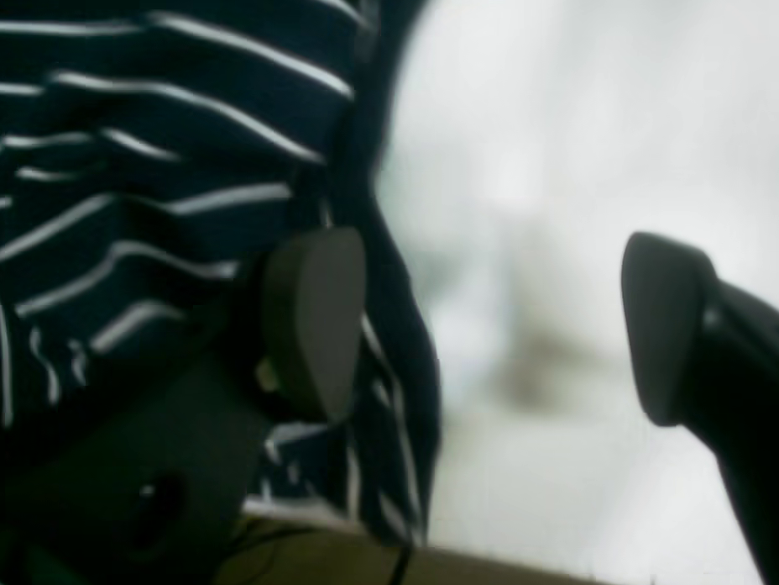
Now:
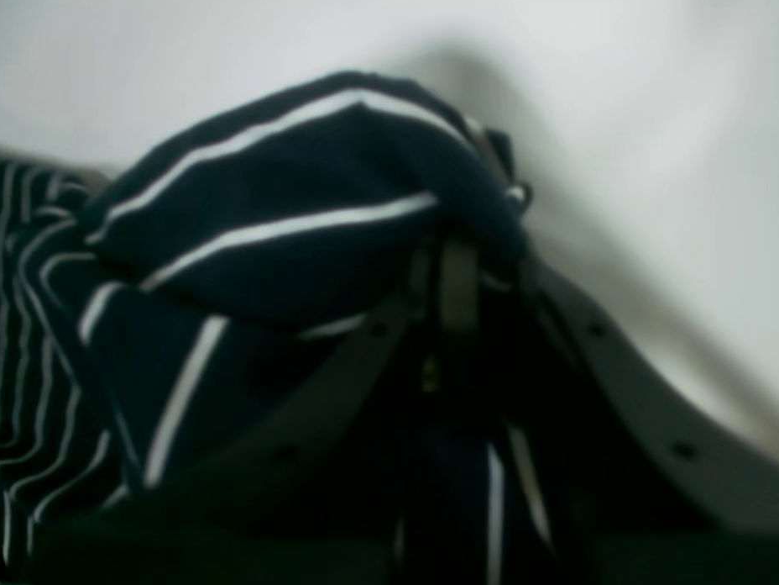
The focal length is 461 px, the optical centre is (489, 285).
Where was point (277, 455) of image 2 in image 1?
on the gripper
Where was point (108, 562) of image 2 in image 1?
on the gripper
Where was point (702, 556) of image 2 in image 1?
on the gripper
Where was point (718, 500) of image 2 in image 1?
on the gripper
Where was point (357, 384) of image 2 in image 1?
on the gripper
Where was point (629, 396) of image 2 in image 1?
on the gripper
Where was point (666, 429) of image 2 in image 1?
on the gripper
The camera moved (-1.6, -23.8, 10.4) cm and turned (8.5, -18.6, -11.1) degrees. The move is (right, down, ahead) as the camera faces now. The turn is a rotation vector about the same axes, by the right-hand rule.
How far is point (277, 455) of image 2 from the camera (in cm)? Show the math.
Match in image 1: it moves with the camera, so can't triangulate
Depth by eye ≈ 5.6 cm
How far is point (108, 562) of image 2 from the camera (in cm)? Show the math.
Match in image 1: it moves with the camera, so can't triangulate
Depth by eye ≈ 3.7 cm
